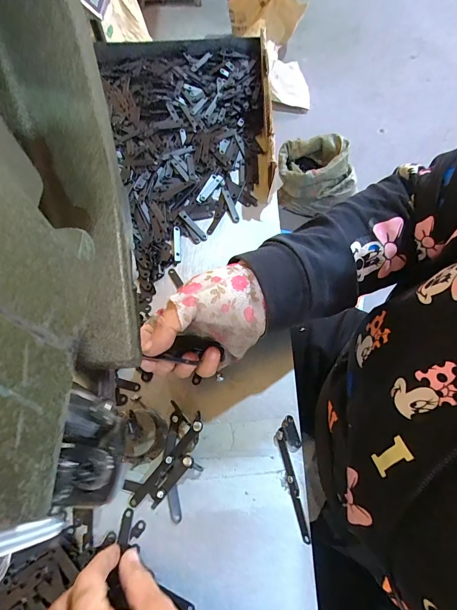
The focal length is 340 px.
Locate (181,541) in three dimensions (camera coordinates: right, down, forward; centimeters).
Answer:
(-4.0, 19.8, 28.1)

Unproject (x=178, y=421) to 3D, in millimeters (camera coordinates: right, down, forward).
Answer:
(-48, 110, 319)

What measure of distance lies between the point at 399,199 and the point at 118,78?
0.478m

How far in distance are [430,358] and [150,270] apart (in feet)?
0.950

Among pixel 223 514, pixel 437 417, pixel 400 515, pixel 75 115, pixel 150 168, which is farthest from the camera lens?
pixel 150 168

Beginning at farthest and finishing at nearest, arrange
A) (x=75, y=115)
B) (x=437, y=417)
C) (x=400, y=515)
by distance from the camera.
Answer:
(x=400, y=515), (x=437, y=417), (x=75, y=115)

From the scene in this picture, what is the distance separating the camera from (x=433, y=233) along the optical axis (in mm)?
296

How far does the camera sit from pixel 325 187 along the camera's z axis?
1271 millimetres

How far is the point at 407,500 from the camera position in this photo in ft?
0.839

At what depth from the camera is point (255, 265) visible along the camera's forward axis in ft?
0.904

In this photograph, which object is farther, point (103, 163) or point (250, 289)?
point (250, 289)

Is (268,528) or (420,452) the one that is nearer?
(420,452)

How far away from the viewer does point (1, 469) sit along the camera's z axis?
77 mm

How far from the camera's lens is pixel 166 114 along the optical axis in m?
0.496

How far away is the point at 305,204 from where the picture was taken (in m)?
1.400

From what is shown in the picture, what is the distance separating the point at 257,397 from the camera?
0.332 meters

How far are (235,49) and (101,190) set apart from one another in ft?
1.844

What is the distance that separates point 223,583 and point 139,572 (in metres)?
0.071

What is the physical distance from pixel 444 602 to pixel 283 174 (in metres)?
1.327

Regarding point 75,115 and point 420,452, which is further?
point 420,452

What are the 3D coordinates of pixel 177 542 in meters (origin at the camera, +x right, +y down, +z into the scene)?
(-0.042, 0.198, 0.280)

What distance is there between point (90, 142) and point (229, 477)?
0.921ft

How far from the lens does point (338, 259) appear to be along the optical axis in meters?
0.295
